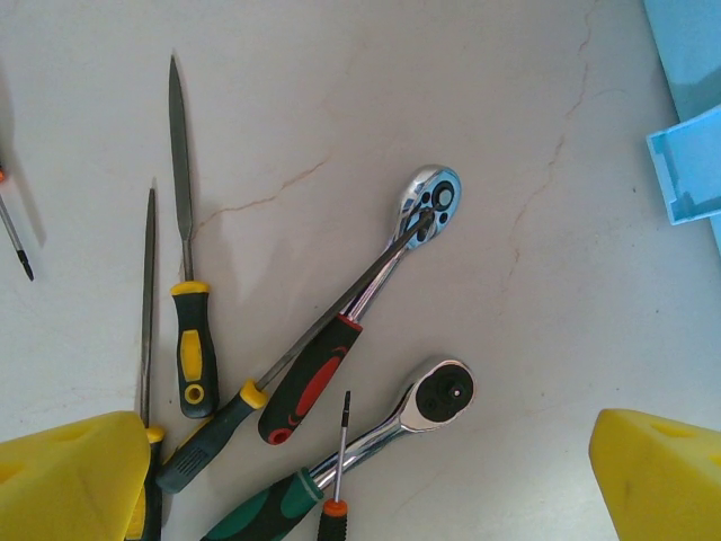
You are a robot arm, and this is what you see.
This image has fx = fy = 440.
### You're looking through the wrist camera. How would you move to aim straight at the blue case at [687, 163]? (Unit: centimeters) No need to be exact. Format: JSON Count right and up as positive.
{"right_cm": 16, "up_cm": 3}

### vertical distance from gripper axis to the small screwdriver at [332, 523] (gripper frame)? (Unit: centimeters) No need to be exact. Format: JSON Use signs: + is up.
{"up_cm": -11}

### Please find the distance between the green-handled ratchet at [438, 395] and the gripper's fingertips. (Unit: centimeters) No need to be exact. Format: JSON
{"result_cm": 11}

### Estimate the straight-line distance from the gripper tips to the red-and-black-handled ratchet at [310, 377]. (Unit: centimeters) No need to be exact. Format: JSON
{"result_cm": 11}

